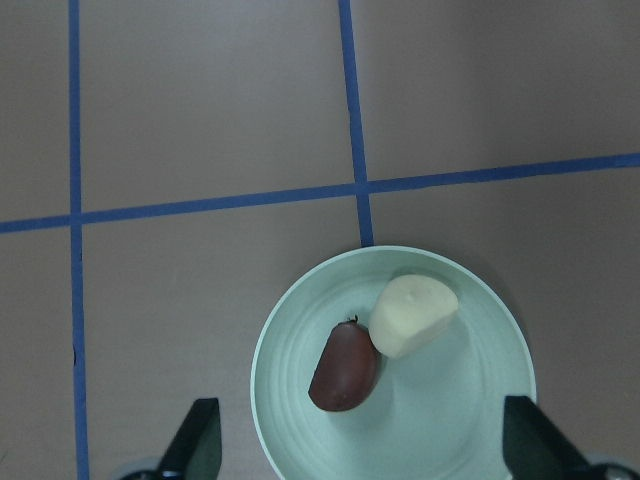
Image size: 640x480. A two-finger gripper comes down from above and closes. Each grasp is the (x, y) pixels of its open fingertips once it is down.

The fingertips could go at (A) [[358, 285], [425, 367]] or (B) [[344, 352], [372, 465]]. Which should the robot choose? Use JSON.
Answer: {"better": "A", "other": "finger_hits_object"}

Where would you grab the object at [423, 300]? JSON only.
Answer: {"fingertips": [[345, 301], [407, 372]]}

